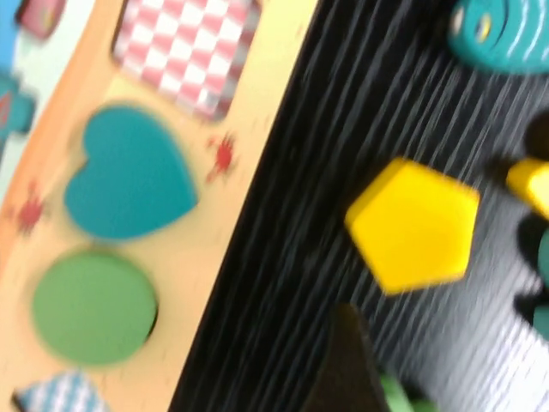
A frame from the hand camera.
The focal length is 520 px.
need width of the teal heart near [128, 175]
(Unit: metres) 0.035 metres
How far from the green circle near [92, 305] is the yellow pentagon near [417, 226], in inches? 3.8 inches
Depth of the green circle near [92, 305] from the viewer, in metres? 0.153 metres
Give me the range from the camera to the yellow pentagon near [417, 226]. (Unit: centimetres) 14.2 centimetres
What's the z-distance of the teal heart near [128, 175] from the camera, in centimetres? 14.3 centimetres
